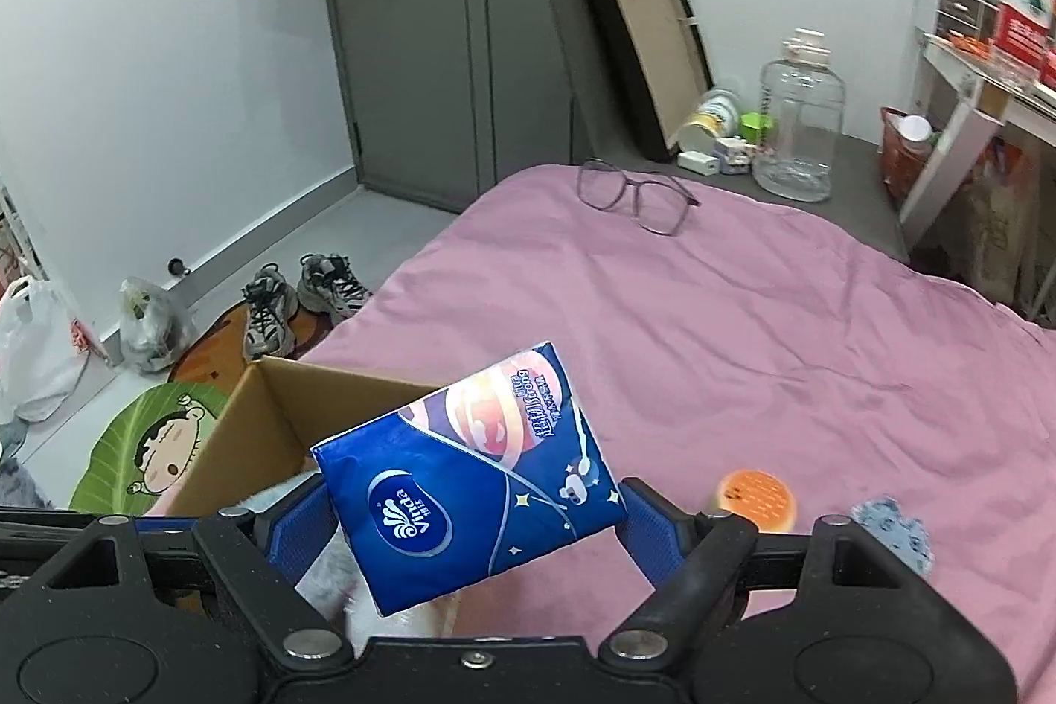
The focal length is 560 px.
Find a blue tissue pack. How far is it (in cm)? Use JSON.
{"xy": [472, 478], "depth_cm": 12.5}
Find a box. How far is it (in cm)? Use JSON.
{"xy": [283, 411], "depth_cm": 33.7}
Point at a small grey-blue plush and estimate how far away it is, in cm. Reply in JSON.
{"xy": [897, 533], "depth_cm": 25.3}
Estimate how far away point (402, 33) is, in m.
1.253
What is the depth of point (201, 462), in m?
0.264
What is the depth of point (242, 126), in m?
1.261
